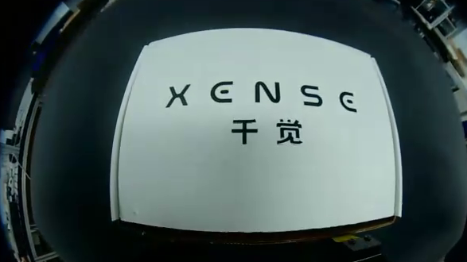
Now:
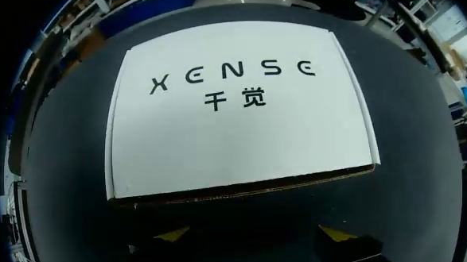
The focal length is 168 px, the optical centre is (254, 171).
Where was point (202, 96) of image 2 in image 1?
moved
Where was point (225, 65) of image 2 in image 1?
moved
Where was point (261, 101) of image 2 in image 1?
moved
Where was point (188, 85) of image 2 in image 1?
moved
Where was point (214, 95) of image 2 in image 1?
moved
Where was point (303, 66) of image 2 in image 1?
moved
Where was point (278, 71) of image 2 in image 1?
moved
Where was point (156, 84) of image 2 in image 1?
moved
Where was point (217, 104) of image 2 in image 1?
moved
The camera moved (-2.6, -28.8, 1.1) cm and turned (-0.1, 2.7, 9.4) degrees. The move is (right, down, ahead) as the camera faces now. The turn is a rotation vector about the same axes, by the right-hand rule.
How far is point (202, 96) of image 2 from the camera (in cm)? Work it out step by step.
Same point in image 1: it moved, so can't triangulate
Estimated depth ≈ 9.4 cm
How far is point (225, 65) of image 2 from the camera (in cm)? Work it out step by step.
Same point in image 1: it moved, so can't triangulate
Estimated depth ≈ 9.7 cm
